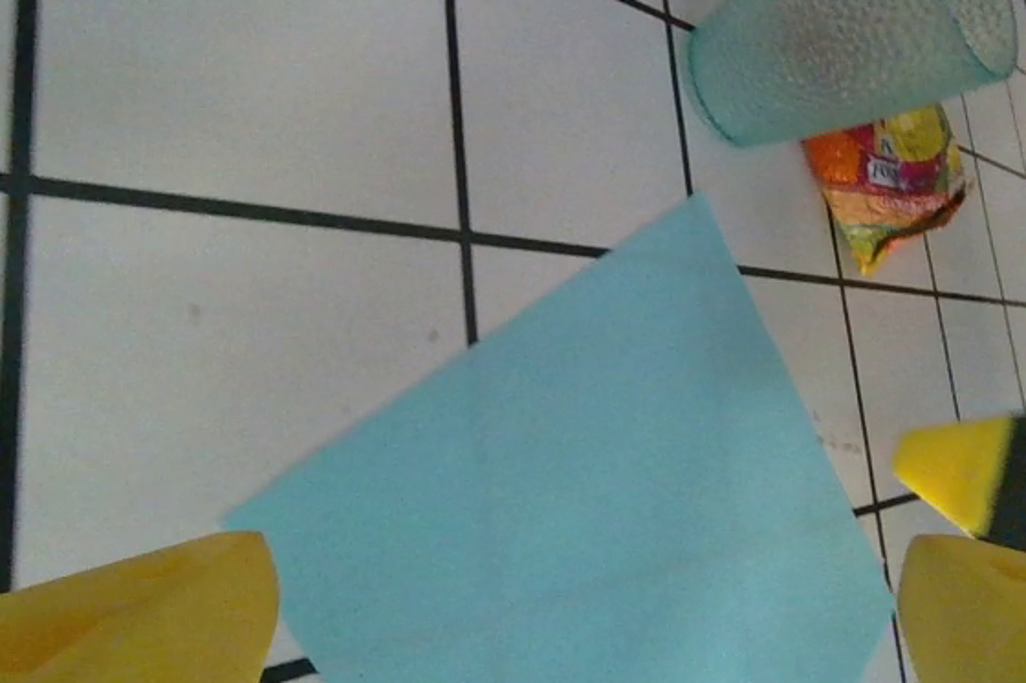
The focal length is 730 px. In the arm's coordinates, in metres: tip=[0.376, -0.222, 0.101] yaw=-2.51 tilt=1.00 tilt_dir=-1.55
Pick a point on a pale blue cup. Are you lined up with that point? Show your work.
Pale blue cup: at (878, 17)
Going straight down, the gripper lands at: (311, 550)
Error right in the image ≈ 0.124 m
Error up in the image ≈ 0.154 m
Image right, in the arm's axes = (cos(yaw), sin(yaw)) = (cos(-2.51), sin(-2.51)) = (-0.807, -0.590)
Image up, in the arm's axes = (-sin(yaw), cos(yaw)) = (0.590, -0.807)
Move = error right · image right + error up · image up = 0.124 · (-0.807, -0.590) + 0.154 · (0.590, -0.807) = (-0.009, -0.197) m
Goal = tip + move = (0.376, -0.222) + (-0.009, -0.197) = (0.367, -0.419) m
Distance to move = √((-0.009)² + (-0.197)²) = 0.197 m
Lined up (within 0.02 m)? 0.197 ≥ 0.02, so no
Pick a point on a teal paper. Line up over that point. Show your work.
Teal paper: at (589, 537)
Going straight down, the gripper lands at: (311, 550)
Error right in the image ≈ 0.081 m
Error up in the image ≈ 0.003 m
Image right, in the arm's axes = (cos(yaw), sin(yaw)) = (cos(-2.51), sin(-2.51)) = (-0.807, -0.590)
Image up, in the arm's axes = (-sin(yaw), cos(yaw)) = (0.590, -0.807)
Move = error right · image right + error up · image up = 0.081 · (-0.807, -0.590) + 0.003 · (0.590, -0.807) = (-0.064, -0.050) m
Goal = tip + move = (0.376, -0.222) + (-0.064, -0.050) = (0.312, -0.272) m
Distance to move = √((-0.064)² + (-0.050)²) = 0.081 m
Lined up already (within 0.02 m)? 0.081 ≥ 0.02, so no
